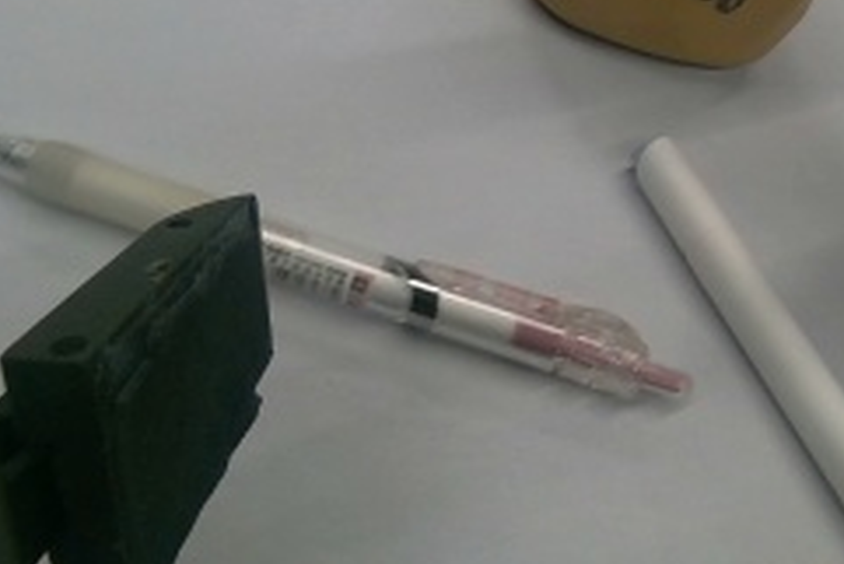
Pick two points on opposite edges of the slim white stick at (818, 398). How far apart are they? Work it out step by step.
True size ≈ 1.2 cm
Edges: (788, 419), (838, 386)
Size in the image = √((838 − 788)² + (419 − 386)²) = 60 px
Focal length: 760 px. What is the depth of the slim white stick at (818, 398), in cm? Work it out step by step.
Depth = focal length × true size ÷ size in the image = 760 × 1.2 ÷ 60 = 15.2 cm
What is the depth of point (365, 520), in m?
0.131
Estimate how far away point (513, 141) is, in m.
0.186
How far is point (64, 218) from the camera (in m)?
0.147
